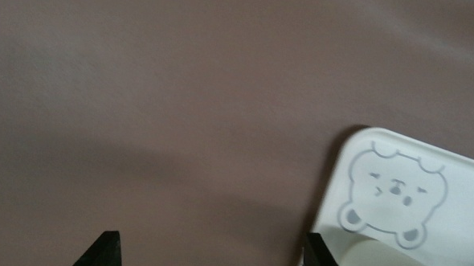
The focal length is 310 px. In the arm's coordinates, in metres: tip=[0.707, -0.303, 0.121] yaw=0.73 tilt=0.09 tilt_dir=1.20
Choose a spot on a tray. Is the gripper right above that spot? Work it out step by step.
Tray: at (454, 192)
Spot straight below the gripper: (210, 192)
Offset right in the picture: about 0.238 m
Offset up in the picture: about -0.008 m
Picture right, in the arm's axes = (cos(yaw), sin(yaw)) = (cos(0.73), sin(0.73)) = (0.745, 0.667)
Picture up, in the arm's axes = (-sin(yaw), cos(yaw)) = (-0.667, 0.745)
Move = offset right * picture right + offset up * picture up = 0.238 * (0.745, 0.667) + (-0.008) * (-0.667, 0.745) = (0.183, 0.153) m
Target = tip + move = (0.707, -0.303) + (0.183, 0.153) = (0.890, -0.150) m
Distance to move = sqrt(0.183^2 + 0.153^2) = 0.239 m
Lined up (within 0.02 m)? 0.239 >= 0.02, so no
